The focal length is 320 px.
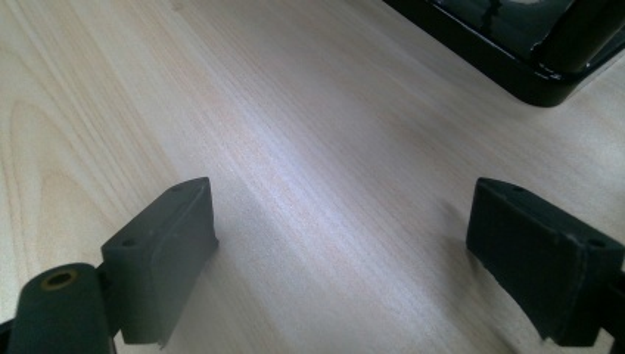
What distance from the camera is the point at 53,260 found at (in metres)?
0.100

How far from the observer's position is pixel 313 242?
0.335 feet

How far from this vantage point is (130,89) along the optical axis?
0.135 metres

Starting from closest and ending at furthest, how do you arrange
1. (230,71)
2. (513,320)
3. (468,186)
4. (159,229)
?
(159,229) < (513,320) < (468,186) < (230,71)

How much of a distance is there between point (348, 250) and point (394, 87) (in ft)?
0.234

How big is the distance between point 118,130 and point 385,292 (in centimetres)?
11.4

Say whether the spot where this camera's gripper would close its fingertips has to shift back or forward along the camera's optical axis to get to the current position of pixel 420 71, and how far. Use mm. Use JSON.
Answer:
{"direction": "forward", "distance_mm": 24}

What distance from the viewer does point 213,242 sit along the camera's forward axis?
98mm

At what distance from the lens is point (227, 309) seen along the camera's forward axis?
93 millimetres

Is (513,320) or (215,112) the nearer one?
(513,320)

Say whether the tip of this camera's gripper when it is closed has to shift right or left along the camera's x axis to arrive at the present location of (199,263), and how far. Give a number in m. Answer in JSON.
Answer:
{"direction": "left", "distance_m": 0.037}

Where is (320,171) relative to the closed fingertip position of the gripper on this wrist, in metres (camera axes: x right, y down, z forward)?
(-0.006, -0.008, 0.002)

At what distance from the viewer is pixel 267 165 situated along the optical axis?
116mm

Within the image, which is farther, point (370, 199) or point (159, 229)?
point (370, 199)

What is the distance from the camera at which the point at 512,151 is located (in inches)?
4.60

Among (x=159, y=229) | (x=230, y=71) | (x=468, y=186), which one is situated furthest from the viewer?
(x=230, y=71)

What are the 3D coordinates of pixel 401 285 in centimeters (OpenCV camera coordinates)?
(2.7, 3.2, 9.5)

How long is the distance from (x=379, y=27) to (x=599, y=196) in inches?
4.33

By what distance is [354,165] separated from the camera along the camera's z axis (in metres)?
0.115

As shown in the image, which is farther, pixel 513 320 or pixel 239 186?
pixel 239 186

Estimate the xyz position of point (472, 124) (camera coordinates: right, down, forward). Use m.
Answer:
(0.062, -0.020, 0.123)

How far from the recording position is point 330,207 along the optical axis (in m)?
0.108

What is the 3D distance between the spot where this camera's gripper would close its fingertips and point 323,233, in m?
0.016

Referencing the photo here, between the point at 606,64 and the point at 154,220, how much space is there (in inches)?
6.70

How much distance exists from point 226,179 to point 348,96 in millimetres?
59

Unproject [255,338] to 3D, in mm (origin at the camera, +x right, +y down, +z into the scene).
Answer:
(-16, 45, 89)

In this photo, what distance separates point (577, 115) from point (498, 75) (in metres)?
0.033
